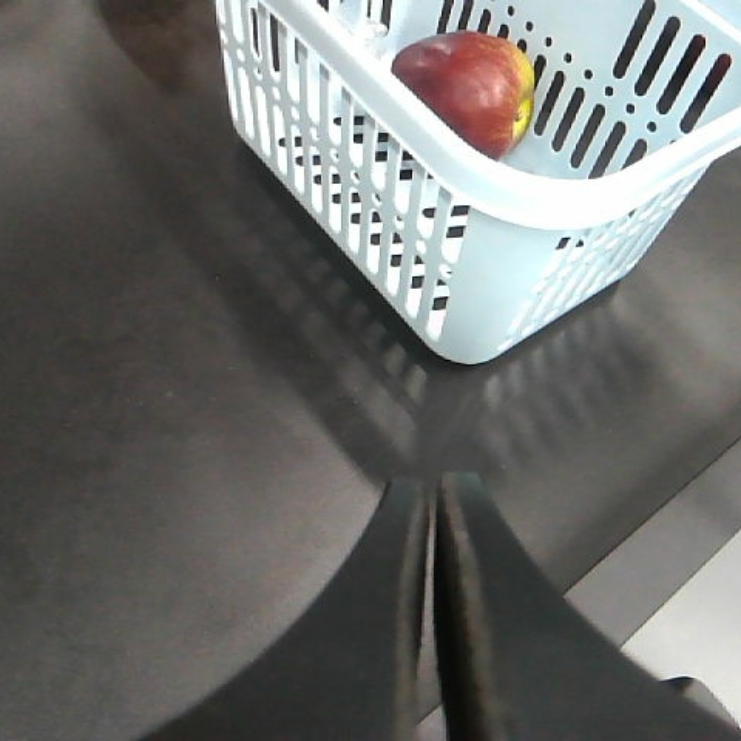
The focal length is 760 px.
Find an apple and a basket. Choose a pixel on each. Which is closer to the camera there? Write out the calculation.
Apple: at (473, 77), depth ≈ 41.1 cm
Basket: at (479, 247), depth ≈ 30.5 cm
Depths: 30.5 < 41.1
Closer: basket
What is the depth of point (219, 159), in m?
0.450
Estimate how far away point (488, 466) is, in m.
0.364
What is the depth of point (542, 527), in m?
0.351
